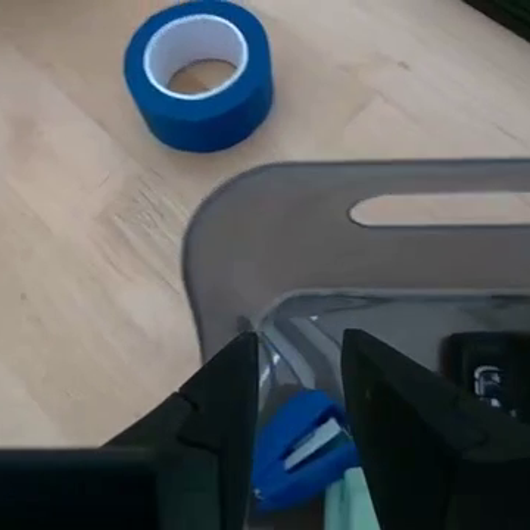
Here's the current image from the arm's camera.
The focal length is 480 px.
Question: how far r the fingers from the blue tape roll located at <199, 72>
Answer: 154 millimeters

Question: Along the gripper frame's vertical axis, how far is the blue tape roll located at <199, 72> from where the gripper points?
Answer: 64 millimeters up

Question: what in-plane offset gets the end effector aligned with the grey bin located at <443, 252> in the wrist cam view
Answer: 46 millimeters to the right and 11 millimeters up

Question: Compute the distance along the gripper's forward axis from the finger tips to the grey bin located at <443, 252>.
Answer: 37 millimeters

